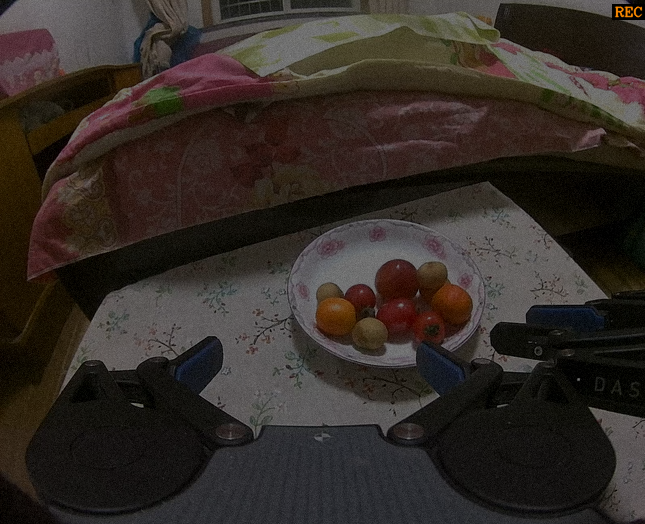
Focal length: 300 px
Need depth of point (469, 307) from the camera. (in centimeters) 22.8 centimetres.
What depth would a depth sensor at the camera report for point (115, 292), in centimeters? 31.8 centimetres.
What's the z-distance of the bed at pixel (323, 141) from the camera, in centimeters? 31.9 centimetres.
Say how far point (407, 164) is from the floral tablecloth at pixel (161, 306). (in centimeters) 33.6 centimetres.
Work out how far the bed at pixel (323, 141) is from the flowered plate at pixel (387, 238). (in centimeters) 13.2 centimetres.
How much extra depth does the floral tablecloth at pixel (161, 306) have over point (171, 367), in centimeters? 21.1 centimetres.
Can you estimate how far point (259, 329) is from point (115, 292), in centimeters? 20.7 centimetres.
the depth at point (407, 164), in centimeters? 34.4 centimetres.
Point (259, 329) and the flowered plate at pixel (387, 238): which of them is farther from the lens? The flowered plate at pixel (387, 238).
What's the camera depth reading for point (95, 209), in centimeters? 28.5 centimetres.
